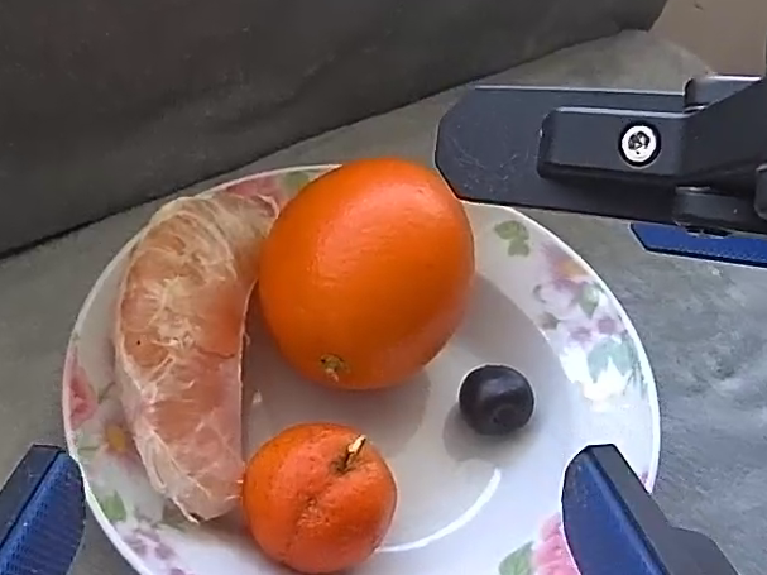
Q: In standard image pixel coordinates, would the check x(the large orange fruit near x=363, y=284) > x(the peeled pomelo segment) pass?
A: Yes
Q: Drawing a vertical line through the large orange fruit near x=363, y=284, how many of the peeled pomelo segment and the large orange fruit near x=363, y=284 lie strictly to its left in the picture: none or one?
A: One
